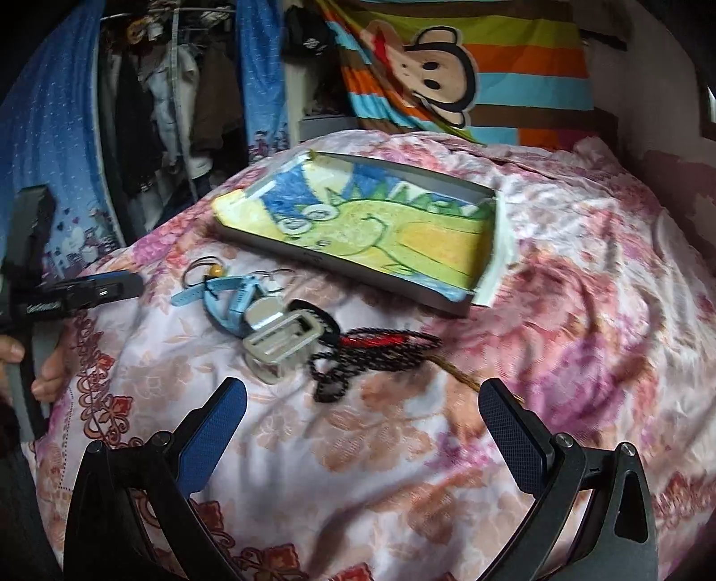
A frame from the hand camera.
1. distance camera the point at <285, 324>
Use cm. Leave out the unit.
21.5
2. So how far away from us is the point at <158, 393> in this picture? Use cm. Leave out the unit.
15.1
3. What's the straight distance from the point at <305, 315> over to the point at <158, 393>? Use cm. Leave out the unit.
13.6
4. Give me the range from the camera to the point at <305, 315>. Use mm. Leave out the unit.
223
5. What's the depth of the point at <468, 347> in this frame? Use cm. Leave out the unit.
19.6
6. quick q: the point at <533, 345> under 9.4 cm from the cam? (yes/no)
no
